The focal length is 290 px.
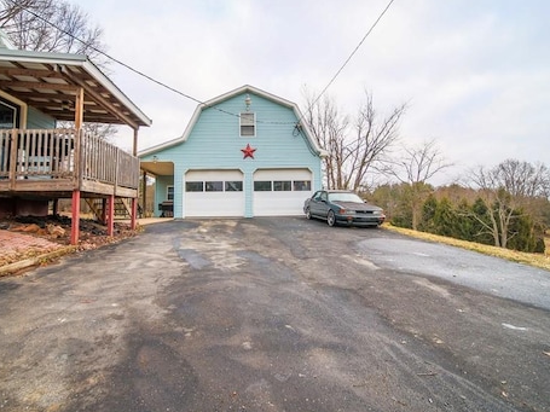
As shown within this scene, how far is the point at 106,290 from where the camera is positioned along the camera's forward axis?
3.59 m

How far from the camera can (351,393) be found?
2044 millimetres

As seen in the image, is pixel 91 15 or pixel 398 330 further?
pixel 91 15

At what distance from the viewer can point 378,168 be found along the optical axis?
25262mm

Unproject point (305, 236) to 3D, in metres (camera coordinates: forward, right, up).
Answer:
(9.16, 0.83, -0.88)

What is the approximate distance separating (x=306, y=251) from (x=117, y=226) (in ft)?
23.3

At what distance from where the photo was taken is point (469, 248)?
8737 mm

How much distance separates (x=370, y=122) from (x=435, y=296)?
22384 mm

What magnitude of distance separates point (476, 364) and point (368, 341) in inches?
31.1

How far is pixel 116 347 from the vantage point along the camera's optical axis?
2300 mm

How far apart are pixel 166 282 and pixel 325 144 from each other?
22564 millimetres

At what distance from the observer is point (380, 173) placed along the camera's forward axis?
25.6 metres

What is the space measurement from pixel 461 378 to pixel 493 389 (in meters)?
0.18

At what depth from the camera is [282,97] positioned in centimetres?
1538

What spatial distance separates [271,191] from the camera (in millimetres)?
15413

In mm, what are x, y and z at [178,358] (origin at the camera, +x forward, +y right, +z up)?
(2243, -755, -1153)

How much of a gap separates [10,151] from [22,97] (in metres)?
3.02

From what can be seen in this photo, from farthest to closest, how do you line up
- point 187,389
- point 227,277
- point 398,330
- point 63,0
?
point 63,0 → point 227,277 → point 398,330 → point 187,389

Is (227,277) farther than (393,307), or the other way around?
(227,277)

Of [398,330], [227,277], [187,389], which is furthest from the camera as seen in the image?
[227,277]

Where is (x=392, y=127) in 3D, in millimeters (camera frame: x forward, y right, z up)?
(23967, 8980, 6291)

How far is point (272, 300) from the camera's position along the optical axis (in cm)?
365
